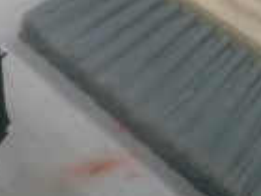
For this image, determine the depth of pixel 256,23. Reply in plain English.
The camera depth at pixel 256,23 is 0.192 m.
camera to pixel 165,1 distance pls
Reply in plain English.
The camera sees pixel 165,1 at a depth of 0.196 m.
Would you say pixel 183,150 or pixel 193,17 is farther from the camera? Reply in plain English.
Between pixel 193,17 and pixel 183,150, the one that lies farther from the camera is pixel 193,17.
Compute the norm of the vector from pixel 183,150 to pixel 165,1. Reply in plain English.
Straight-line distance, pixel 183,150 to pixel 165,1: 0.080 m.
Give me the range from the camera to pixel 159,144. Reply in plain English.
The camera is separated from pixel 159,144 by 0.156 m.
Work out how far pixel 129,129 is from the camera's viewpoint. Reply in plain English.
From the lens, pixel 129,129 is about 0.162 m away.
